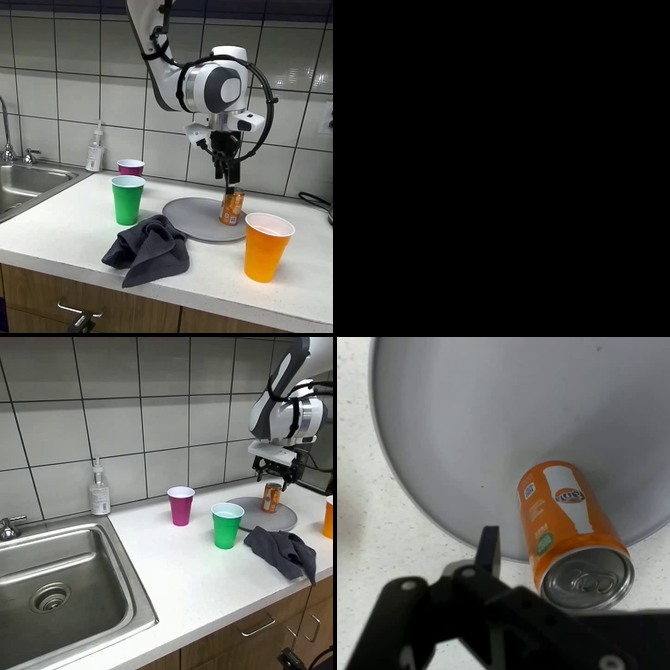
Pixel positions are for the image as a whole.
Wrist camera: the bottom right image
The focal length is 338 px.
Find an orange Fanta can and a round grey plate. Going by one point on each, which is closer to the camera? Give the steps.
Orange Fanta can: at (566, 517), depth ≈ 19.6 cm
Round grey plate: at (460, 429), depth ≈ 24.0 cm
Compare the depths: 19.6 < 24.0
Closer to the camera: orange Fanta can
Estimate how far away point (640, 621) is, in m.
0.090
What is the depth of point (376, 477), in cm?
25.1
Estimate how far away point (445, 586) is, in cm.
11.5
